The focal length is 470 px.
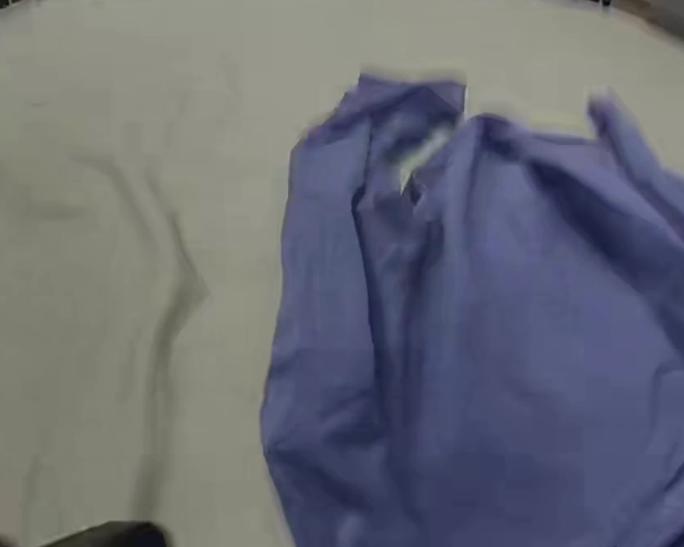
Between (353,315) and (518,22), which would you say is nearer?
(353,315)

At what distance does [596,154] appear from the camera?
1.147 ft

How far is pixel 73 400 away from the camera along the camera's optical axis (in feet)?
0.664

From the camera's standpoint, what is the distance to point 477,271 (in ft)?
0.856

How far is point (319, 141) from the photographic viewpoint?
0.340 m

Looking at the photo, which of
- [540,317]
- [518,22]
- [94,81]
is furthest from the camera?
[518,22]

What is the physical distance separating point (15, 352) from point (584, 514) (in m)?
0.293

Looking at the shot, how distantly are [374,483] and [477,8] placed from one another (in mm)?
964

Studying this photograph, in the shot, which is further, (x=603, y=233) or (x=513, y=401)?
(x=603, y=233)

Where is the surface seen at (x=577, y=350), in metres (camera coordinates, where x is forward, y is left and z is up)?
(0.221, -0.122, -0.040)

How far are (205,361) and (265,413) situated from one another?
0.045 metres

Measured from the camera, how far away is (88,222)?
29.8 centimetres

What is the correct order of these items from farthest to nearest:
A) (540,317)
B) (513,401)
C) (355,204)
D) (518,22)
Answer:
(518,22)
(355,204)
(540,317)
(513,401)

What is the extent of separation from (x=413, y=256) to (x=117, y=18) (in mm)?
812

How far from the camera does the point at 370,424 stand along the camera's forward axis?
0.189m

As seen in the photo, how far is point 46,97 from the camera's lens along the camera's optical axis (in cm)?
46.9

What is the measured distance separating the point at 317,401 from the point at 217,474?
5.3 cm

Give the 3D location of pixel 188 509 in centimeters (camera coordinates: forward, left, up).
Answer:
(17.0, 6.5, -9.3)

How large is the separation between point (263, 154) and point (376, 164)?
0.308ft

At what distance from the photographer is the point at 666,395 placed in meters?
0.196

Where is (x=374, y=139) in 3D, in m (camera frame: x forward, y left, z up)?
(0.344, -0.023, 0.101)

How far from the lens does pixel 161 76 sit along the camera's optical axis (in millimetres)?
490

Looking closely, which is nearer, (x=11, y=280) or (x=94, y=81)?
(x=11, y=280)
